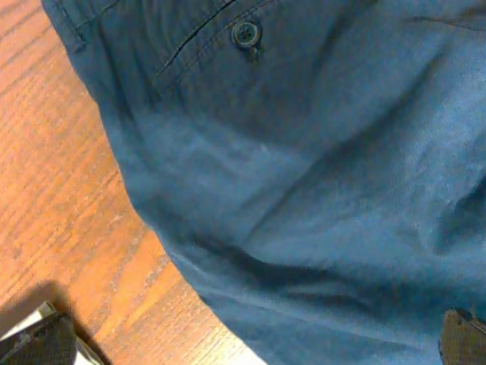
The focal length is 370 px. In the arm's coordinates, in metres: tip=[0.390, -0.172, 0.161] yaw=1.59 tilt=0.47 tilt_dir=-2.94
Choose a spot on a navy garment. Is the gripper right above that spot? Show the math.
Navy garment: at (368, 145)
Going straight down, the gripper lands at: (274, 272)
Offset right in the image: about 0.046 m
Offset up in the image: about 0.067 m
Image right, in the arm's axes = (cos(yaw), sin(yaw)) = (cos(1.59), sin(1.59)) = (-0.019, 1.000)
Image up, in the arm's axes = (-sin(yaw), cos(yaw)) = (-1.000, -0.019)
Move = offset right * image right + offset up * image up = 0.046 * (-0.019, 1.000) + 0.067 * (-1.000, -0.019) = (-0.068, 0.045) m
Target = tip + move = (0.390, -0.172) + (-0.068, 0.045) = (0.322, -0.127) m
Length of the move = sqrt((-0.068)^2 + 0.045^2) = 0.082 m
Lined up (within 0.02 m)? 0.082 >= 0.02, so no
